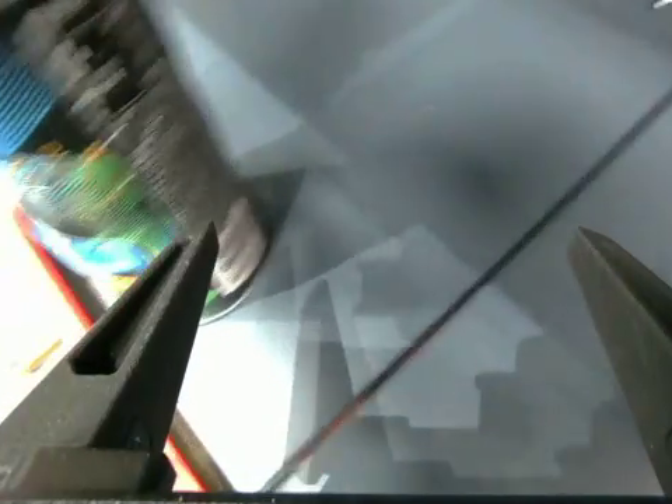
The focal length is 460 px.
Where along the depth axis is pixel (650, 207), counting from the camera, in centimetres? 20.7 cm.
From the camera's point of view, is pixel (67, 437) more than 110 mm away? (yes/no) No.
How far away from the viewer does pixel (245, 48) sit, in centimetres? 27.5 cm.
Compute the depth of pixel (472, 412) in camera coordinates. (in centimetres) 17.4 cm.
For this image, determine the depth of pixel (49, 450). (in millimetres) 64 mm.
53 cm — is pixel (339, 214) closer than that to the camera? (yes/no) Yes.
